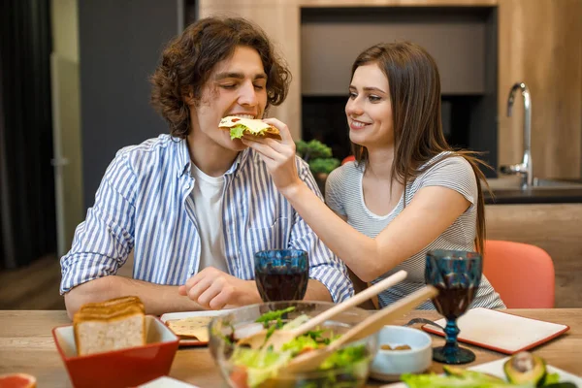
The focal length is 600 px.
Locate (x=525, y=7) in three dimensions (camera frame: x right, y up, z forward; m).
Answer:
(1.63, 1.30, 4.20)

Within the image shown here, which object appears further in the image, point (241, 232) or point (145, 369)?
point (241, 232)

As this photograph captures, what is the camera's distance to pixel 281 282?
3.51 ft

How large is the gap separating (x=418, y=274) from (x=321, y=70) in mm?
2940

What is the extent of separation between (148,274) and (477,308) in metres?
0.88

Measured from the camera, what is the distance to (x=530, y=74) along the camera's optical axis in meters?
4.26

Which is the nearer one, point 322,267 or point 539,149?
point 322,267

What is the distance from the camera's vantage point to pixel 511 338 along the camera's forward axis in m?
1.13

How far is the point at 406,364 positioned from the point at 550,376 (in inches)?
7.9

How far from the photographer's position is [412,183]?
176cm

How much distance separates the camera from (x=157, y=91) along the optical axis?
1.94m

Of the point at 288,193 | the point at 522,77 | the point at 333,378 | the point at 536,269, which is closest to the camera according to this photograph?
the point at 333,378

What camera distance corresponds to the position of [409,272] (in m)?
1.72

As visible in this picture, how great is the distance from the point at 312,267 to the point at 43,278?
444cm

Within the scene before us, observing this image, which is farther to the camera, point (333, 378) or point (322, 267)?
point (322, 267)

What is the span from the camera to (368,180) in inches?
75.0

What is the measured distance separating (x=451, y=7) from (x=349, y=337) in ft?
12.8

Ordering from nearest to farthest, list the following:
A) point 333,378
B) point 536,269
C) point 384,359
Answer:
1. point 333,378
2. point 384,359
3. point 536,269

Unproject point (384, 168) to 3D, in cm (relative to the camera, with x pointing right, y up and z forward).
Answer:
(29, 8, 189)

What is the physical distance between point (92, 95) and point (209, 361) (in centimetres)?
365

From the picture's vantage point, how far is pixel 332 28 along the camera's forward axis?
4.41 meters

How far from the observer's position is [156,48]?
429 cm

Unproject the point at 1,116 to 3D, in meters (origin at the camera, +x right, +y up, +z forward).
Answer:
(-2.66, 0.71, 5.53)
